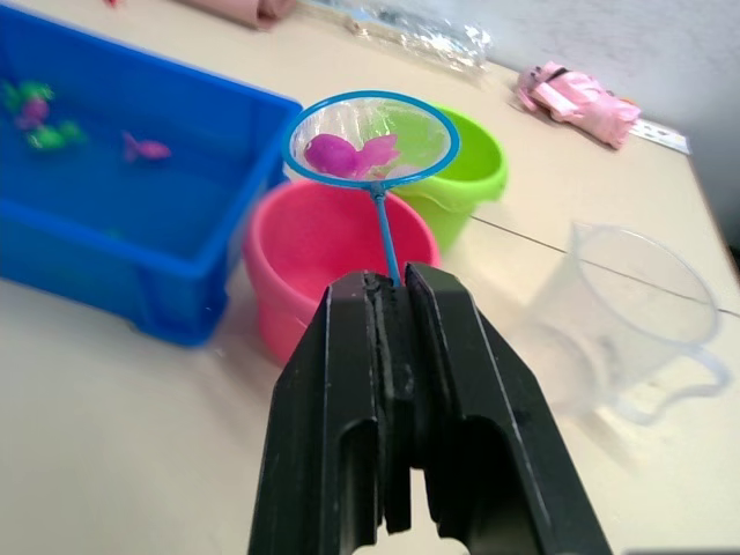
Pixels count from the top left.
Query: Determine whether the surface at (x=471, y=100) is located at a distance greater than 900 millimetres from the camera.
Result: No
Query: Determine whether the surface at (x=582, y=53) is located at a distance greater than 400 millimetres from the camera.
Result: Yes
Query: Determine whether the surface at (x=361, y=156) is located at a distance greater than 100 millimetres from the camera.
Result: Yes
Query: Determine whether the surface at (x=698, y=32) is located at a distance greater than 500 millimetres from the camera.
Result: Yes
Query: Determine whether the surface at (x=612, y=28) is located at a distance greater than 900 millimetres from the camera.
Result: No
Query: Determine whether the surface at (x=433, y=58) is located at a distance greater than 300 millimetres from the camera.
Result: Yes
